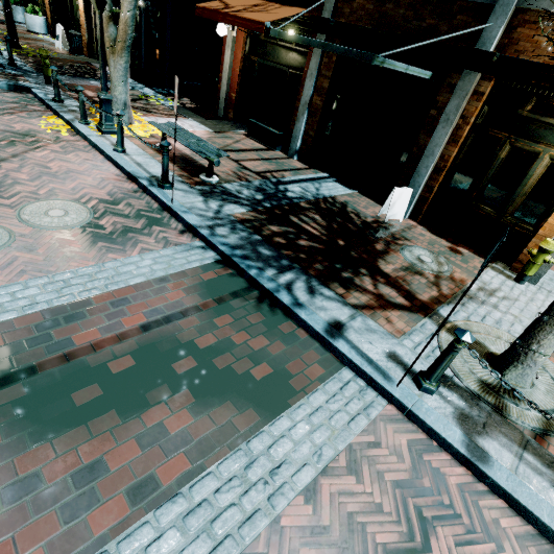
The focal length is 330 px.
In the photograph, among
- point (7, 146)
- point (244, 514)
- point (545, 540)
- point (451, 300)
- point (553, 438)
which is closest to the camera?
point (244, 514)

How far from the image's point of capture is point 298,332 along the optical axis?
14.2ft

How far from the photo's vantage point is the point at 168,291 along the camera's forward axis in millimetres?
4370

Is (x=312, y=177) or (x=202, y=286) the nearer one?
(x=202, y=286)

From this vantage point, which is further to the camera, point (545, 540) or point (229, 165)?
point (229, 165)

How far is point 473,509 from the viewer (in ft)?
9.68

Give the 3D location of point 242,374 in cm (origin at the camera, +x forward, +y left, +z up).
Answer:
(357, 38, -106)

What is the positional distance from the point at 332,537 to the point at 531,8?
853 centimetres

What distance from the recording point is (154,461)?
8.65ft

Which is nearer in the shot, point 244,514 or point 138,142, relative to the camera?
point 244,514

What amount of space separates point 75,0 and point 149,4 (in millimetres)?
6815

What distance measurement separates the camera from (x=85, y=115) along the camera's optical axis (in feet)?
27.9

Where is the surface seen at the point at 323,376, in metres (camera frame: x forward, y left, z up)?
(3.82, -0.54, -1.15)

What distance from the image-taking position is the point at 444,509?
2891 mm

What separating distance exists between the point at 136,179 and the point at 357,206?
5.09 m

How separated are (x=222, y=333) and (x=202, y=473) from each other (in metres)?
1.63

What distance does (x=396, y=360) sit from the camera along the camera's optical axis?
413 cm

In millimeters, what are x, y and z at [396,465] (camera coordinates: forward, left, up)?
(3115, -1131, -1792)

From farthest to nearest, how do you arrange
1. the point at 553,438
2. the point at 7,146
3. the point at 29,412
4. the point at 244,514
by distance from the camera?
the point at 7,146 → the point at 553,438 → the point at 29,412 → the point at 244,514

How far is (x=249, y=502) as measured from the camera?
101 inches

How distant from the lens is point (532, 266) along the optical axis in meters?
6.56

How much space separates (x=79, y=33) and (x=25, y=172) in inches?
589

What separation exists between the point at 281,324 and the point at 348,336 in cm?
88
